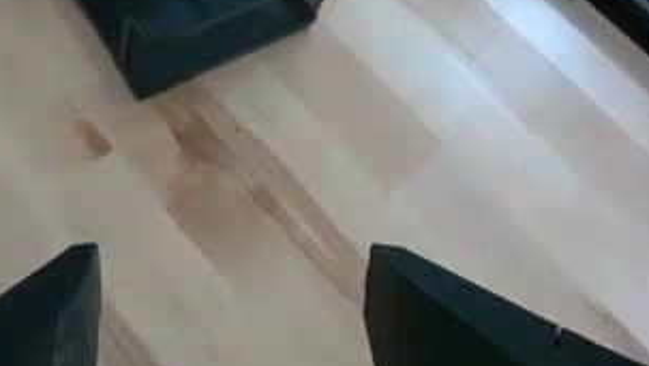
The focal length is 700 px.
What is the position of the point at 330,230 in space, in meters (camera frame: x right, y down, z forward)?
(0.001, 0.021, 0.325)

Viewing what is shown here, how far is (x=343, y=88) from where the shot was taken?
14.05 inches

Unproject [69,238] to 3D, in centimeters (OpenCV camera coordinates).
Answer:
(-10.9, 2.4, 28.4)

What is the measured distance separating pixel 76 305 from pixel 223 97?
0.853 feet

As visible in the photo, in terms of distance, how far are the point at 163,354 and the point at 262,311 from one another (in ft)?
0.151

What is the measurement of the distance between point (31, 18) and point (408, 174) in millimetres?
198

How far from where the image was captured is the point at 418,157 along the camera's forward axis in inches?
13.97

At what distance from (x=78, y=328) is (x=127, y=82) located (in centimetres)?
25.3

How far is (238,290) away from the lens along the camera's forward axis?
30.0 cm

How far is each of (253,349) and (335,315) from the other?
4.0 centimetres

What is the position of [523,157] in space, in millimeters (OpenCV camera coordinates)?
(96, -13, 374)

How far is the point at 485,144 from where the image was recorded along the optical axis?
1.213 ft

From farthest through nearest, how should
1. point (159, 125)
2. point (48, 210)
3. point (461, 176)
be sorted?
point (461, 176) → point (159, 125) → point (48, 210)

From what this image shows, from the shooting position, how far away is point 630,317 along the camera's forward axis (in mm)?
356

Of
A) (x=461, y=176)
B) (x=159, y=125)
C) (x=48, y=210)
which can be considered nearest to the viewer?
(x=48, y=210)

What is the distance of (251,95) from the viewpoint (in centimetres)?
34.0

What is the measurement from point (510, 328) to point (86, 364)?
0.175 ft

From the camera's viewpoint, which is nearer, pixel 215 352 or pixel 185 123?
pixel 215 352

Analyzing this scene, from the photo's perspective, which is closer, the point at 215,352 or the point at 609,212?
the point at 215,352

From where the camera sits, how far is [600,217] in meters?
0.373

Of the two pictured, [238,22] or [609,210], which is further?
[609,210]

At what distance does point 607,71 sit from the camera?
413 mm

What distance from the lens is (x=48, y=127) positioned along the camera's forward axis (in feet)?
0.985
